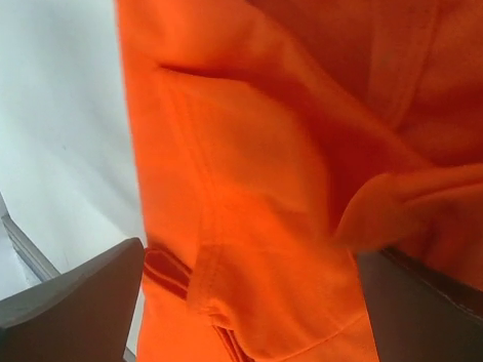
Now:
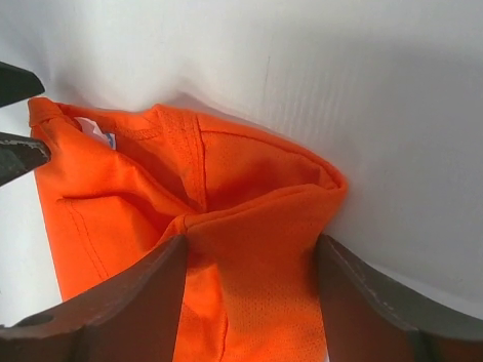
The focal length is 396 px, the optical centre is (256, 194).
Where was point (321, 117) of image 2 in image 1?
out of view
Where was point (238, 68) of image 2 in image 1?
out of view
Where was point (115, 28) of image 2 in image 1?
out of view
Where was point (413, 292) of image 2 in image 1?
on the gripper
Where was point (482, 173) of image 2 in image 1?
out of view
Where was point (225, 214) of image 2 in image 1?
moved
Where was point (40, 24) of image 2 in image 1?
out of view
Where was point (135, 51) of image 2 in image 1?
out of view
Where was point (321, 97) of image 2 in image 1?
out of view
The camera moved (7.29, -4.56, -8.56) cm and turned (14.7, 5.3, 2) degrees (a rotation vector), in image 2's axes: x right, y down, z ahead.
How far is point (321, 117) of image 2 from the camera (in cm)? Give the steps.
Match in image 1: out of view, so can't triangulate
Estimated depth ≈ 14.8 cm
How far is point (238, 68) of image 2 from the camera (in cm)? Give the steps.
Match in image 1: out of view, so can't triangulate
Estimated depth ≈ 16.3 cm
